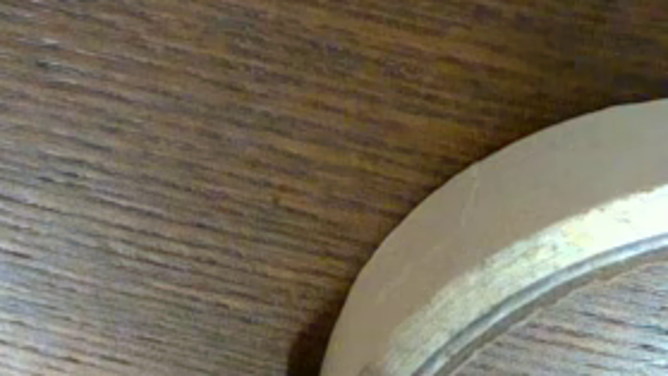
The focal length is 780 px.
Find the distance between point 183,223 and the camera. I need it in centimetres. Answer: 9.4 cm
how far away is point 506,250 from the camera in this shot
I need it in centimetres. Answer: 6.5 cm
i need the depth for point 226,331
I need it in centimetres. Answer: 9.9 cm
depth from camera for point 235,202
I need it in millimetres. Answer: 93 mm
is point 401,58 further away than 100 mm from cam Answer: no
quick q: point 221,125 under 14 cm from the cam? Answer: yes
